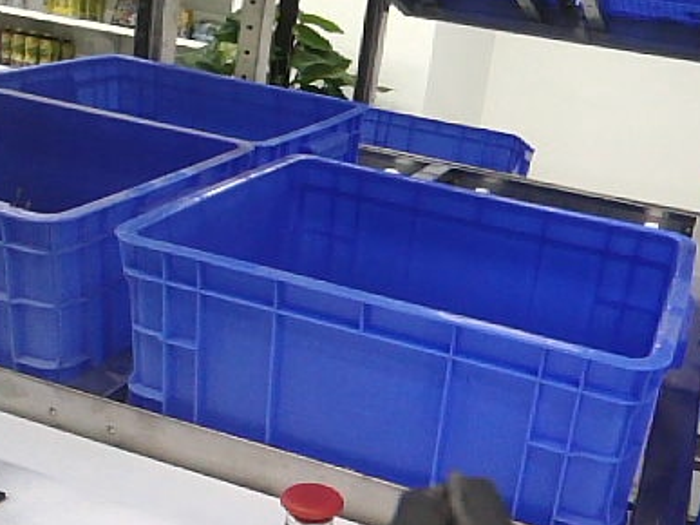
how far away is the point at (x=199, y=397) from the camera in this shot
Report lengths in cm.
approximately 72.2 cm

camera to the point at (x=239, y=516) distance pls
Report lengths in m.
approximately 0.661 m

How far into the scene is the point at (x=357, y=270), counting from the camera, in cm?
approximately 97.1 cm

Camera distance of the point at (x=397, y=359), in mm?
approximately 639 mm

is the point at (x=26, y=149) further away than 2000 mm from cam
no

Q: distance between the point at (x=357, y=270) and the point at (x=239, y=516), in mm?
approximately 369 mm

